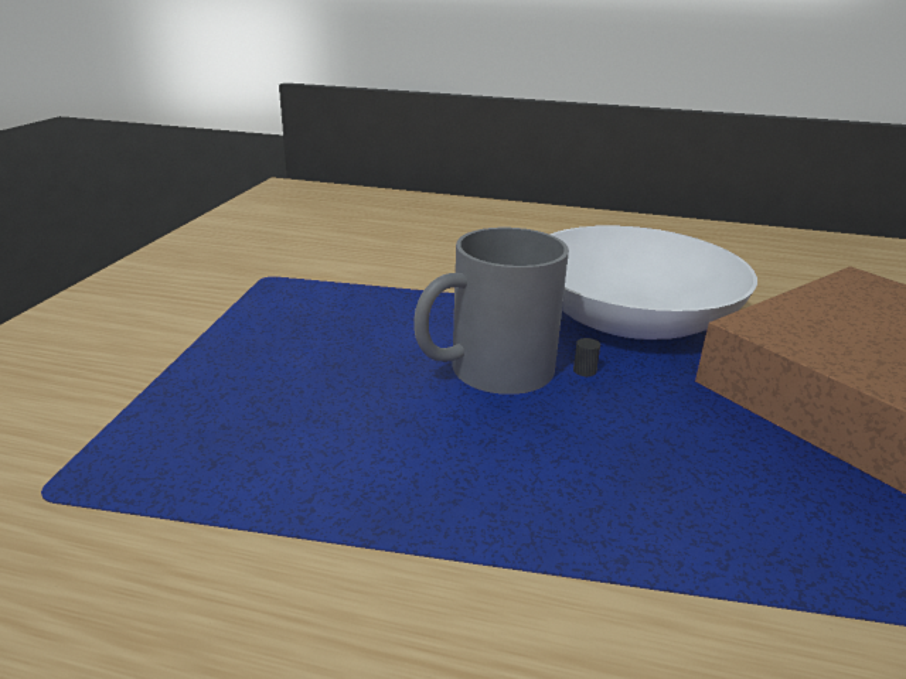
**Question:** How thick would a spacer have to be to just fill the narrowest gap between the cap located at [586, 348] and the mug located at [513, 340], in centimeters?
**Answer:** 1.4

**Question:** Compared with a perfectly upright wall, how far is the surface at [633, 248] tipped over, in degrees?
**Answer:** 32

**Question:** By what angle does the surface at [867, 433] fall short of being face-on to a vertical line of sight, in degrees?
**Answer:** 90

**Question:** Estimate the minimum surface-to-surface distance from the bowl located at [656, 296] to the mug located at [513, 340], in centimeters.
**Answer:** 1.9

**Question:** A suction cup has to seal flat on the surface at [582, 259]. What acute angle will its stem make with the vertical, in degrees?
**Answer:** 48

